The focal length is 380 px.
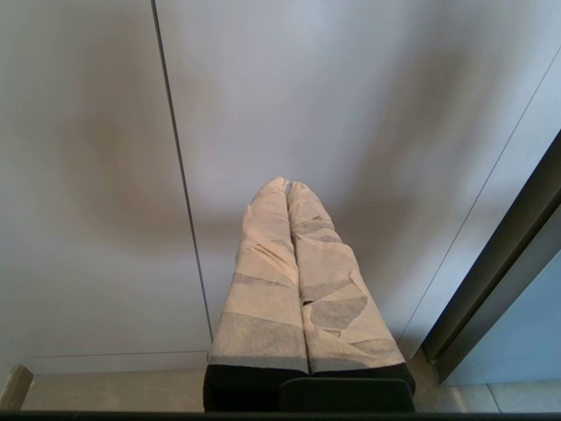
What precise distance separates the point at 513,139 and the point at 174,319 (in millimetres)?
690

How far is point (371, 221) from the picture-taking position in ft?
2.103

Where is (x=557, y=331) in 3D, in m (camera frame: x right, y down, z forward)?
(0.567, 0.248, 0.814)

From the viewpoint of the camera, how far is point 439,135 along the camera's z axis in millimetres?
532

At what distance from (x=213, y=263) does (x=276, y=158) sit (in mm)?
252

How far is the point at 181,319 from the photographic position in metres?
0.801

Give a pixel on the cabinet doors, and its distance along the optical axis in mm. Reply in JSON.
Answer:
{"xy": [54, 176], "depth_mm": 495}

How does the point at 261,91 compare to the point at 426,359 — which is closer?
the point at 261,91

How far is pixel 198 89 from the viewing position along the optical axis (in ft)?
1.440

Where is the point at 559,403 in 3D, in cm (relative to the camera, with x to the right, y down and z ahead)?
(68.8, 47.8, 97.8)

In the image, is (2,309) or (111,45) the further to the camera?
(2,309)

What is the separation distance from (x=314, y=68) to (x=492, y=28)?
19.9 centimetres

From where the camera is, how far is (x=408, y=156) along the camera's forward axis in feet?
1.807

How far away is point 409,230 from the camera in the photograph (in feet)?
2.195

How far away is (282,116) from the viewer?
18.89 inches

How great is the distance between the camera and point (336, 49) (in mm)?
429

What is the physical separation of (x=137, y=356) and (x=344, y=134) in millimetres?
746

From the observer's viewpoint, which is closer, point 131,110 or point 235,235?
point 131,110
